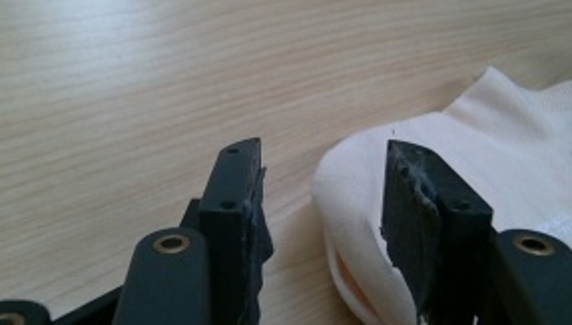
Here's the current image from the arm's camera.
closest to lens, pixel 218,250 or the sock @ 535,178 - pixel 218,250
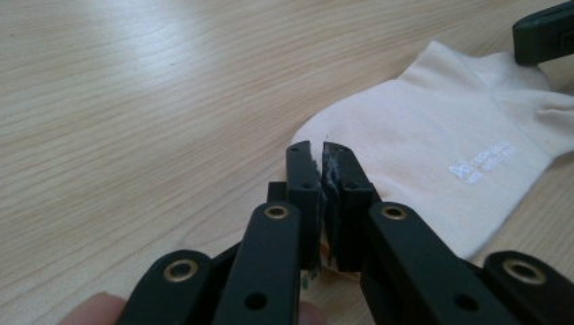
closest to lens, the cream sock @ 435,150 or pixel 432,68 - the cream sock @ 435,150
